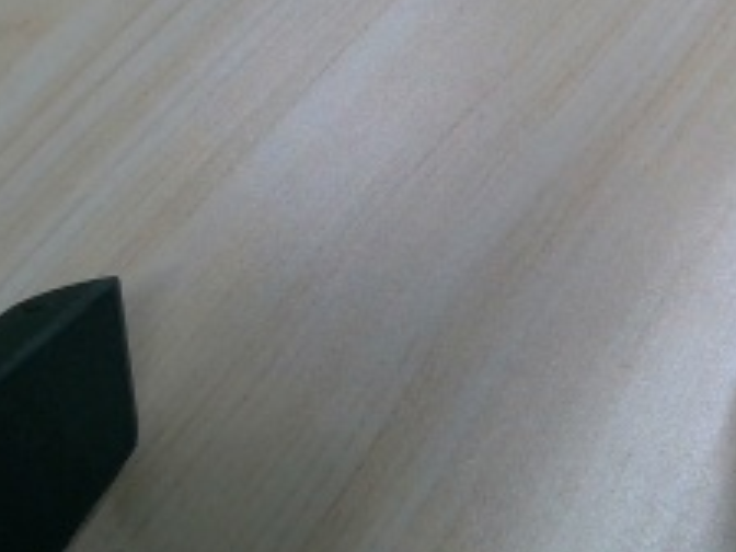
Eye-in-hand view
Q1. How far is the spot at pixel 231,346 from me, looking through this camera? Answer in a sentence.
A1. The distance between the lens and the spot at pixel 231,346 is 10.3 cm.

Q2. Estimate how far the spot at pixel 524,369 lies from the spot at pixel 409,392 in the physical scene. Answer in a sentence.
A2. The direct distance between the spot at pixel 409,392 and the spot at pixel 524,369 works out to 1.6 cm.

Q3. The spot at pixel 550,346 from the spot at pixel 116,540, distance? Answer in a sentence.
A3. Between the spot at pixel 550,346 and the spot at pixel 116,540, the distance is 6.3 cm.

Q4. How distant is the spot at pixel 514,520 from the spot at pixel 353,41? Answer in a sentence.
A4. Going straight from the spot at pixel 353,41 to the spot at pixel 514,520 covers 8.4 cm.

